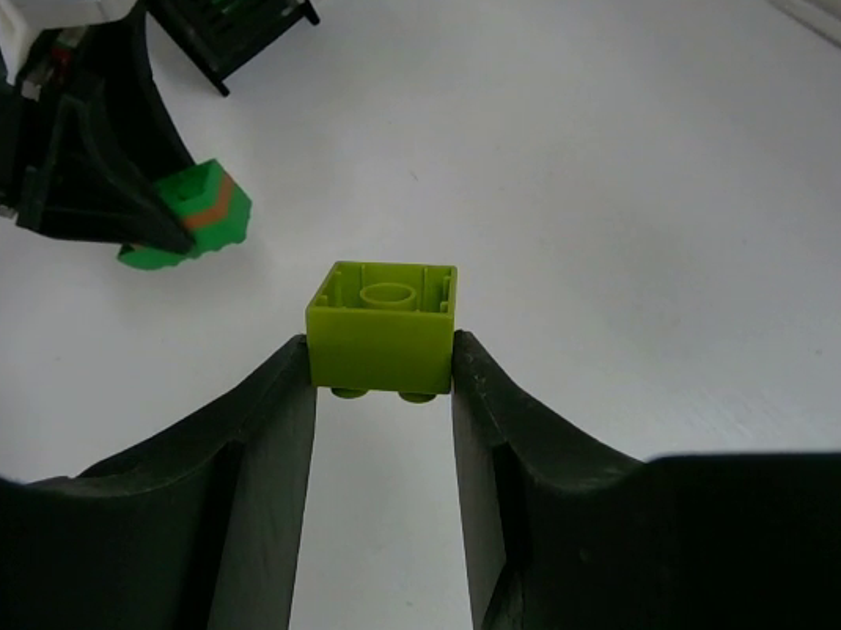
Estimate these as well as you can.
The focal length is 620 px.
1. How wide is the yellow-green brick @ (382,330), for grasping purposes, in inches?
roughly 1.3 in
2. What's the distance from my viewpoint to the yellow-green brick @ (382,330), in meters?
Somewhere near 0.133 m.
